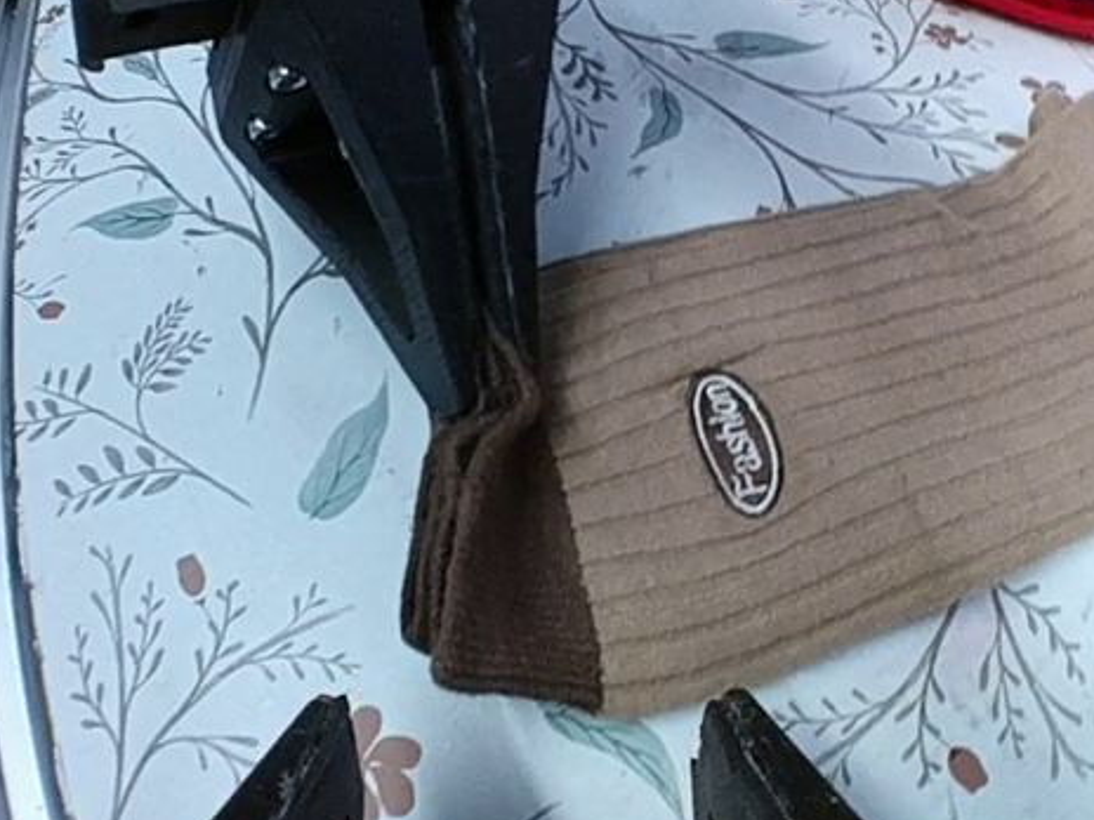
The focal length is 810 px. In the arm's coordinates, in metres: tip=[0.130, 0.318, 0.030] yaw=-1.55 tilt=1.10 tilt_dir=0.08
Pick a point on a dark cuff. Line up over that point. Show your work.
Dark cuff: pixel (489, 573)
Where the gripper would land: (547, 751)
Error right in the picture ≈ -0.005 m
Error up in the picture ≈ 0.024 m
Picture right, in the arm's axes = (cos(yaw), sin(yaw)) = (cos(-1.55), sin(-1.55)) = (0.021, -1.000)
Picture up, in the arm's axes = (-sin(yaw), cos(yaw)) = (1.000, 0.021)
Move = error right · picture right + error up · picture up = -0.005 · (0.021, -1.000) + 0.024 · (1.000, 0.021) = (0.024, 0.006) m
Target = tip + move = (0.130, 0.318) + (0.024, 0.006) = (0.154, 0.324) m
Length of the move = √(0.024² + 0.006²) = 0.025 m
Lined up already (within 0.02 m)? 0.025 ≥ 0.02, so no
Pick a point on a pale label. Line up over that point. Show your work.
Pale label: pixel (732, 444)
Where the gripper would land: (547, 751)
Error right in the picture ≈ 0.033 m
Error up in the picture ≈ 0.047 m
Picture right, in the arm's axes = (cos(yaw), sin(yaw)) = (cos(-1.55), sin(-1.55)) = (0.021, -1.000)
Picture up, in the arm's axes = (-sin(yaw), cos(yaw)) = (1.000, 0.021)
Move = error right · picture right + error up · picture up = 0.033 · (0.021, -1.000) + 0.047 · (1.000, 0.021) = (0.048, -0.032) m
Target = tip + move = (0.130, 0.318) + (0.048, -0.032) = (0.178, 0.286) m
Length of the move = √(0.048² + (-0.032)²) = 0.058 m
Lined up already (within 0.02 m)? 0.058 ≥ 0.02, so no
